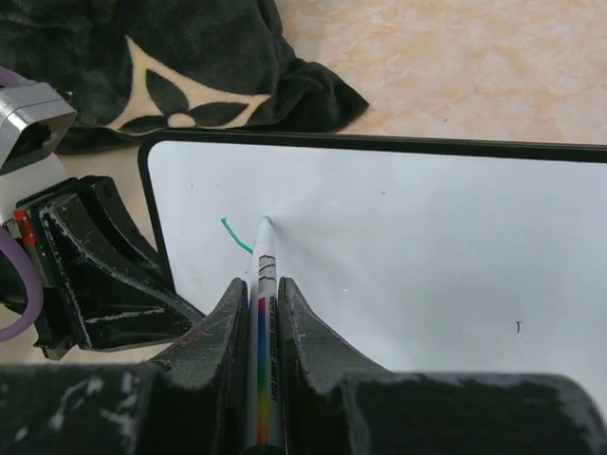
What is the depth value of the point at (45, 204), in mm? 218
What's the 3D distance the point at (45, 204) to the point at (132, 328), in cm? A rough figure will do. 9
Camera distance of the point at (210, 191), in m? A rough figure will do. 0.21
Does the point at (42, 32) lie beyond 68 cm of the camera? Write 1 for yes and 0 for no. 0
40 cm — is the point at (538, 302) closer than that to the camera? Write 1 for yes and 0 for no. 1
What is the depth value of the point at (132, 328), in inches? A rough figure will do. 10
